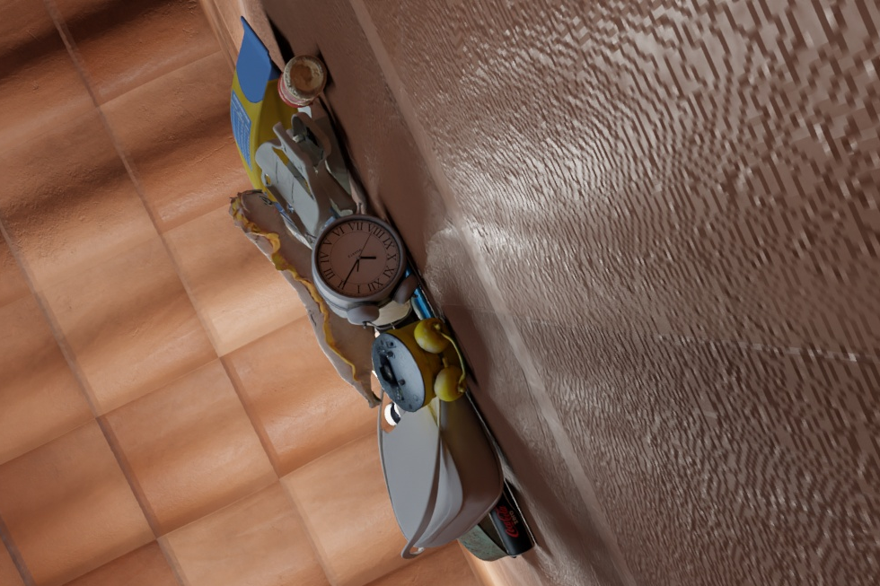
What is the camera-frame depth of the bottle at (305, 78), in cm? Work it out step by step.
Opposite edges: (302, 55), (302, 107)
Physical span parallel to the image plane ≈ 5.0 cm
Span in the image = 107 − 55 = 52 px
Focal length ≈ 820 px
Depth = focal length × physical span / span in the image = 820 × 5.0 / 52 = 78.8 cm
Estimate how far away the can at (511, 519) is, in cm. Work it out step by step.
Opposite edges: (504, 483), (533, 547)
Physical span parallel to the image plane ≈ 7.7 cm
Span in the image = √((533 − 504)² + (547 − 483)²) = 70 px
Depth = focal length × physical span / span in the image = 820 × 7.7 / 70 = 90.2 cm
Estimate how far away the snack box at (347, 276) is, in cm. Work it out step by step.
Opposite edges: (353, 214), (353, 324)
Physical span parallel to the image plane ≈ 16.9 cm
Span in the image = 324 − 214 = 110 px
Depth = focal length × physical span / span in the image = 820 × 16.9 / 110 = 126.0 cm
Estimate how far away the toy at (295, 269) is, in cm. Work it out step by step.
Opposite edges: (237, 193), (381, 402)
Physical span parallel to the image plane ≈ 29.3 cm
Span in the image = √((381 − 237)² + (402 − 193)²) = 254 px
Depth = focal length × physical span / span in the image = 820 × 29.3 / 254 = 94.6 cm
